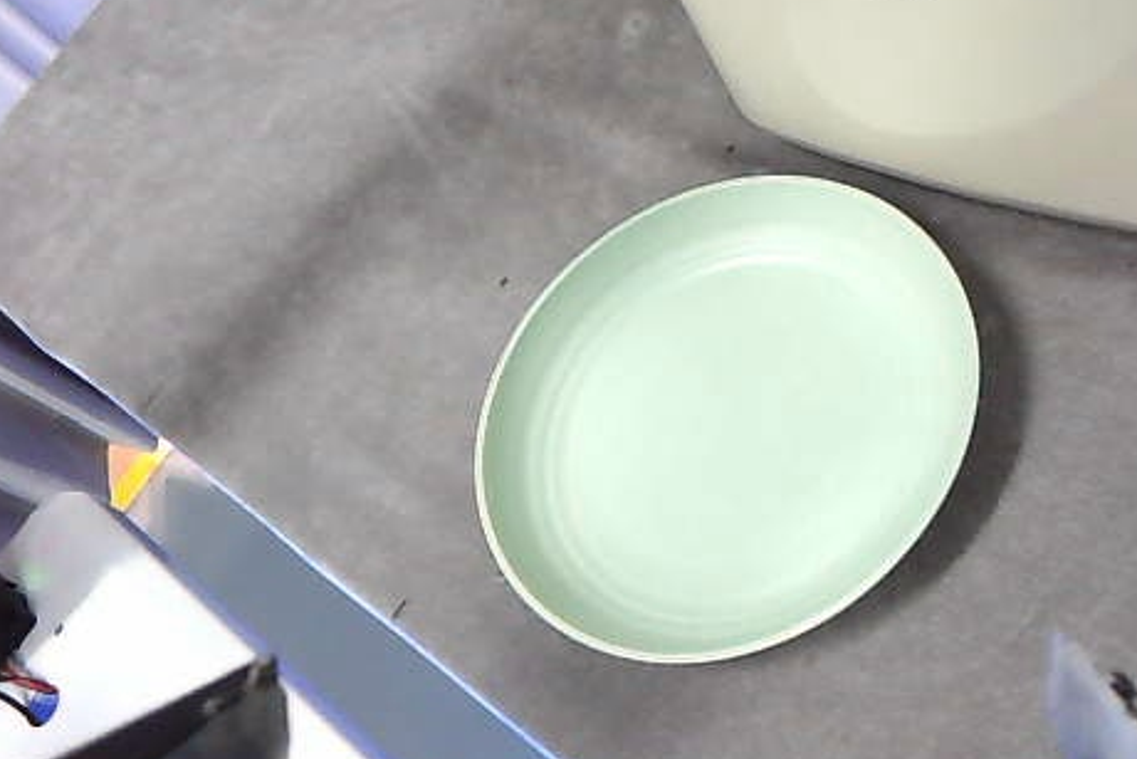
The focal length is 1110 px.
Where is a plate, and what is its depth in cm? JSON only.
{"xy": [725, 411], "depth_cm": 43.0}
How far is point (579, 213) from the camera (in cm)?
51.7
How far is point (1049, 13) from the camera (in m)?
0.306
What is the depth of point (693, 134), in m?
0.507
